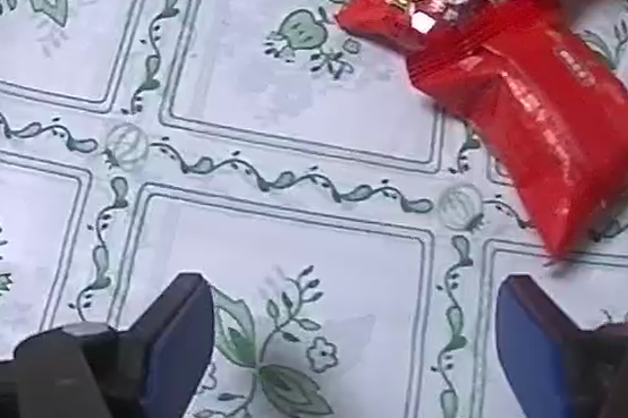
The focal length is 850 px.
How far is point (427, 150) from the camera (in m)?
0.225
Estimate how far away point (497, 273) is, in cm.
20.9
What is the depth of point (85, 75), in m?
0.222
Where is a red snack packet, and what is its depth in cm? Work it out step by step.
Pixel: (533, 88)
Opposite edges: (466, 19), (613, 202)
Apparent size = √((613 − 466)² + (202 − 19)²) = 235 px
Real size ≈ 6.2 cm
Depth = focal length × real size ÷ apparent size = 850 × 6.2 ÷ 235 = 22.4 cm
